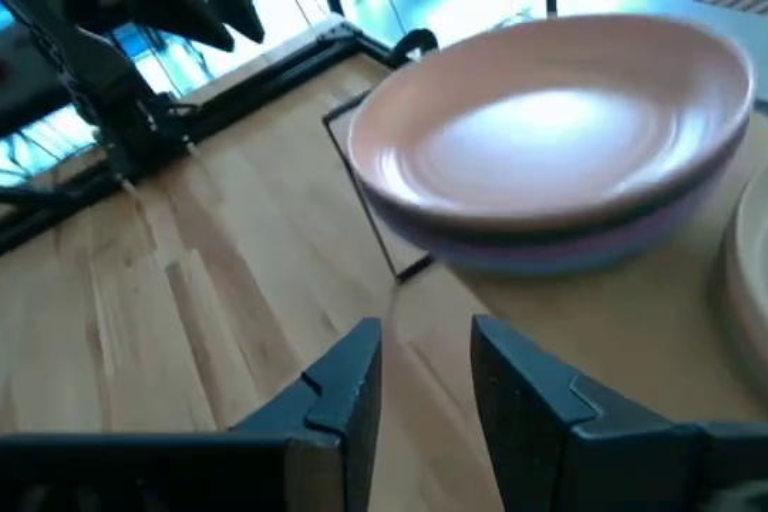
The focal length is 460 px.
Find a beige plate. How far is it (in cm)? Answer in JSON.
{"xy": [549, 111], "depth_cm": 28.0}
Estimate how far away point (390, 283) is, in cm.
44.5
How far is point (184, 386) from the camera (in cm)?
43.2
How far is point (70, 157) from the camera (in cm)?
77.1
